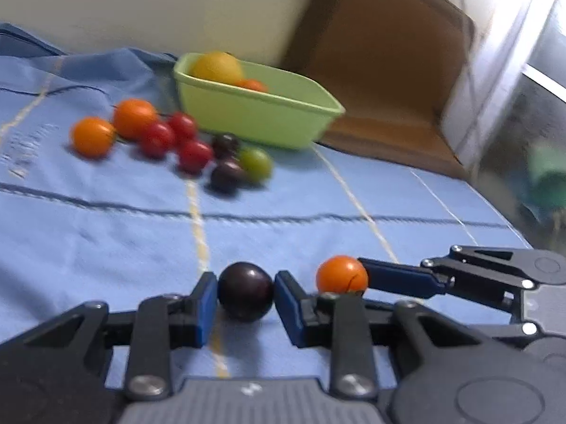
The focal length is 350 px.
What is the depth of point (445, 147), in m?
0.58
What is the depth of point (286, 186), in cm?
29.7
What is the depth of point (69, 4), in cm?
33.6
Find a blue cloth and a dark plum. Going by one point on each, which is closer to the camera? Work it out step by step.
Blue cloth: pixel (53, 214), depth ≈ 18.4 cm
Dark plum: pixel (245, 291), depth ≈ 14.2 cm
Comparison: 14.2 < 18.4
Closer to the camera: dark plum
